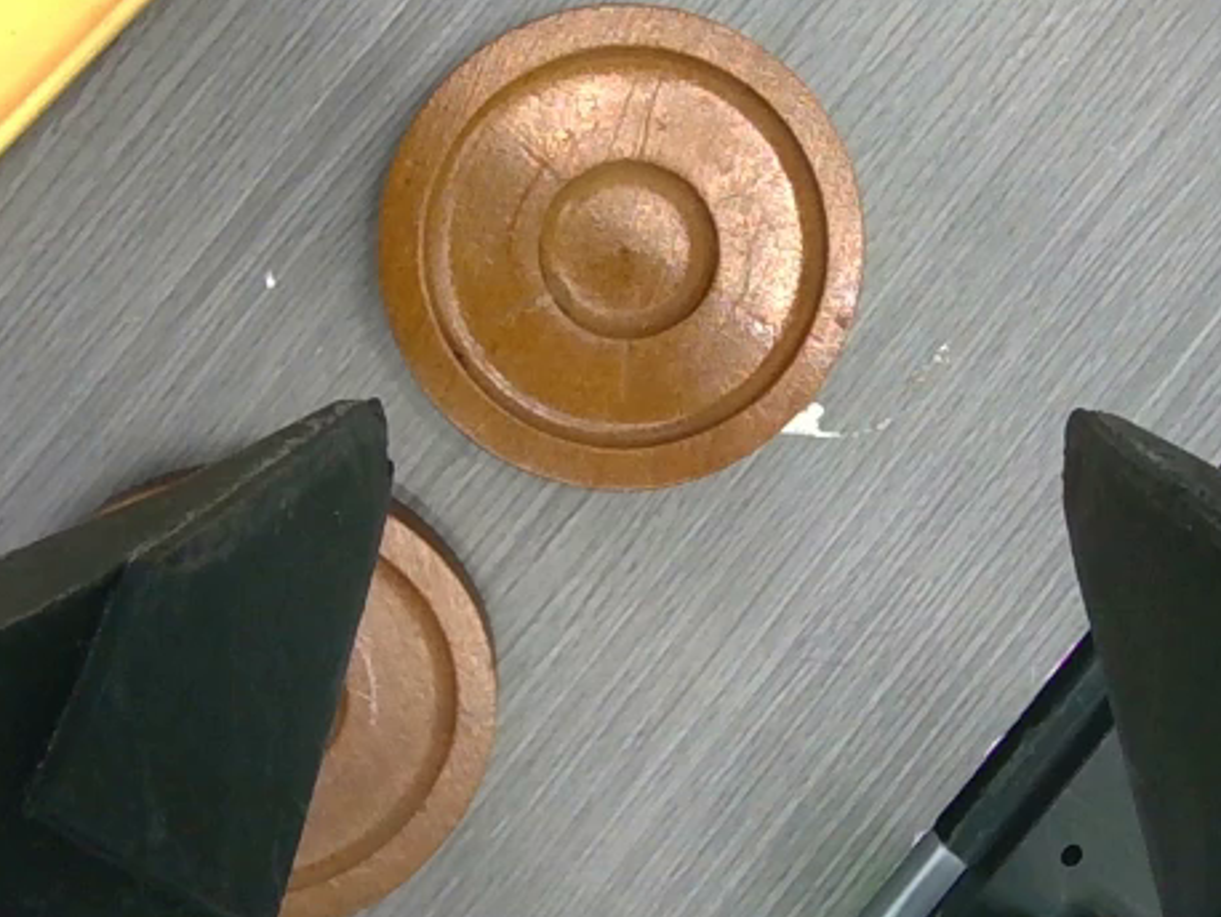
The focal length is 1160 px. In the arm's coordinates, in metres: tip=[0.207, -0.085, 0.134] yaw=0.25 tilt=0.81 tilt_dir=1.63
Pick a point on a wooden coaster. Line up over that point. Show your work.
Wooden coaster: at (619, 211)
Where the gripper would land: (631, 328)
Offset right in the picture ≈ -0.003 m
Offset up in the picture ≈ 0.026 m
Picture right, in the arm's axes = (cos(yaw), sin(yaw)) = (cos(0.25), sin(0.25)) = (0.969, 0.247)
Picture up, in the arm's axes = (-sin(yaw), cos(yaw)) = (-0.247, 0.969)
Move = offset right · picture right + offset up · picture up = -0.003 · (0.969, 0.247) + 0.026 · (-0.247, 0.969) = (-0.009, 0.024) m
Target = tip + move = (0.207, -0.085) + (-0.009, 0.024) = (0.198, -0.061) m
Distance to move = √((-0.009)² + 0.024²) = 0.026 m
Already lined up (within 0.02 m)? 0.026 ≥ 0.02, so no
